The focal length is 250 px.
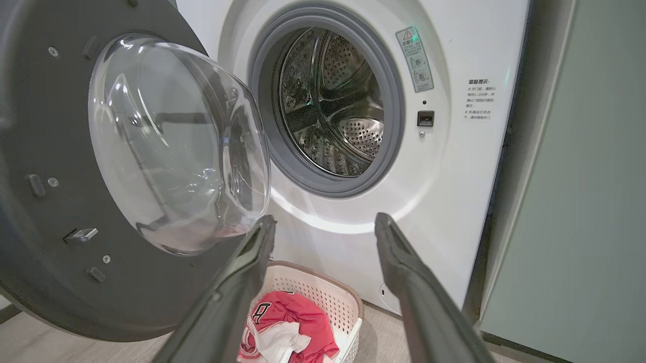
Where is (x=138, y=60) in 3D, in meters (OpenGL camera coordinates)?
(-0.184, 0.124, -0.242)

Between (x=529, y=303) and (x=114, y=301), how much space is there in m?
0.555

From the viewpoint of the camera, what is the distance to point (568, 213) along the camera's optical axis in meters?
0.298

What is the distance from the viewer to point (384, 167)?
16.60 inches

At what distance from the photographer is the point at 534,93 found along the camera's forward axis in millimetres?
274

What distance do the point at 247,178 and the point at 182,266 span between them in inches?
5.50

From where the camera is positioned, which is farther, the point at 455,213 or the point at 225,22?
the point at 225,22

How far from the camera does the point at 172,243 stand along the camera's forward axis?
0.288 metres

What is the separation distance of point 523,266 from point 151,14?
23.82 inches

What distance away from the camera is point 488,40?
0.850 feet

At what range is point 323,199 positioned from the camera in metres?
0.551

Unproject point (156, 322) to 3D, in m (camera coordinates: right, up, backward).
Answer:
(-0.184, -0.156, -0.270)

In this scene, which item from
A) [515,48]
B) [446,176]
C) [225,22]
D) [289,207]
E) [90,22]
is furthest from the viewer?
[289,207]

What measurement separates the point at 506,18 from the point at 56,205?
439 millimetres

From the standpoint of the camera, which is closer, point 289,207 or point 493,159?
point 493,159

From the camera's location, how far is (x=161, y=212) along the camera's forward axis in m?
0.260

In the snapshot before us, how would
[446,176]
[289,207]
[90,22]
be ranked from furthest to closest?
1. [289,207]
2. [446,176]
3. [90,22]

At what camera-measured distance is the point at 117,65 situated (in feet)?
0.755

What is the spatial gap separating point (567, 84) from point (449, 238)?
253mm

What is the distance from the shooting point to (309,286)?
0.582 metres

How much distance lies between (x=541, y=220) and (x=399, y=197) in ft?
0.638

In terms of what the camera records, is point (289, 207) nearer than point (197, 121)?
No

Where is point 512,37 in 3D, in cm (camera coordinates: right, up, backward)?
(20.0, 15.3, -24.7)
